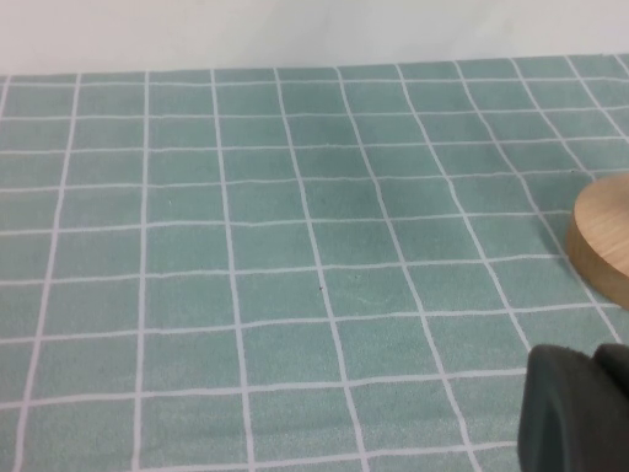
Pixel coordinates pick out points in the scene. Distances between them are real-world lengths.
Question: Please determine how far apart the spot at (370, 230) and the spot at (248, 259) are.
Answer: 8.2 cm

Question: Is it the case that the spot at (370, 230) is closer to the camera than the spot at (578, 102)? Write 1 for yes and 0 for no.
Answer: 1

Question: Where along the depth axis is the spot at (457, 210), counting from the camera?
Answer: 49.5 cm

